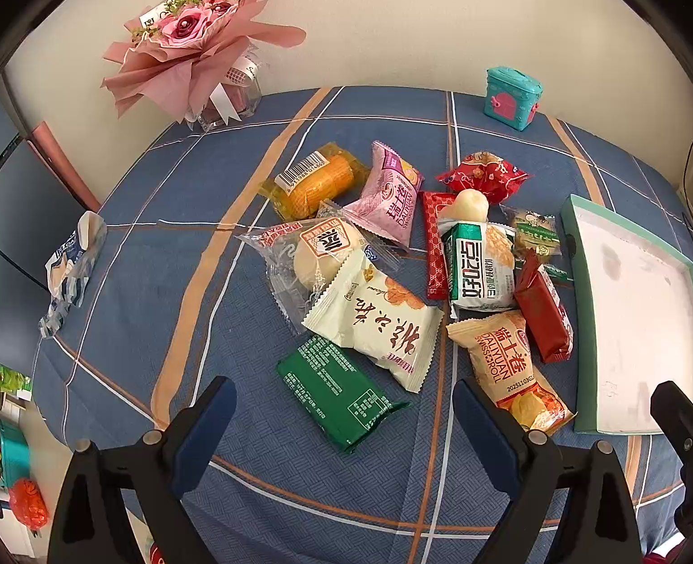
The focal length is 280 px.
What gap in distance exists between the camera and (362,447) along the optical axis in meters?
0.16

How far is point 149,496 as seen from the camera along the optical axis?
3.7 cm

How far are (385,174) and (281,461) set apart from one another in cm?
24.0

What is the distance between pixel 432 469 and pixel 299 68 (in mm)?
666

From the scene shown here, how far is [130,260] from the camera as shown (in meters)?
0.29

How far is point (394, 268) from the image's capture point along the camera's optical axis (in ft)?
0.74

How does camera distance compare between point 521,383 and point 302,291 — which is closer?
point 521,383

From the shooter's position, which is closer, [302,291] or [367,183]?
[302,291]

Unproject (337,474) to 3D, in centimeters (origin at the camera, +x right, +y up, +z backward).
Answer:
(-0.6, -12.8, -15.3)

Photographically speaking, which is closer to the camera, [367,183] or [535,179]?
[367,183]

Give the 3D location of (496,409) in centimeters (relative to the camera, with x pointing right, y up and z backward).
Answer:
(5.1, -4.2, -7.5)

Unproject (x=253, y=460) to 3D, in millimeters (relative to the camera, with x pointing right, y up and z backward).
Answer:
(-67, -127, -161)

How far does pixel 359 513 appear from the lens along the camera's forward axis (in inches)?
5.37

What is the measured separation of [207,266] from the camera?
10.03 inches

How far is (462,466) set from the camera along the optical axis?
5.65 inches

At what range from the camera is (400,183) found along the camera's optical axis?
8.91 inches

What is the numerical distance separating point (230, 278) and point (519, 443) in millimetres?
248

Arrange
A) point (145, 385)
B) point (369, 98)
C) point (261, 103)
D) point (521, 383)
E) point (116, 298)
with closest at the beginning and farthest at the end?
point (521, 383), point (145, 385), point (116, 298), point (369, 98), point (261, 103)

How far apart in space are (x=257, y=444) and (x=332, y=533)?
0.09 m

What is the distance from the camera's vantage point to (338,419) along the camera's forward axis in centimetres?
15.4

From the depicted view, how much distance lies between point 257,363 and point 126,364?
16.2cm

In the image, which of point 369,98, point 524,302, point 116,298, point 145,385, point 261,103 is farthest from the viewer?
point 261,103

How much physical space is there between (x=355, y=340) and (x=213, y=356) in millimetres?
123
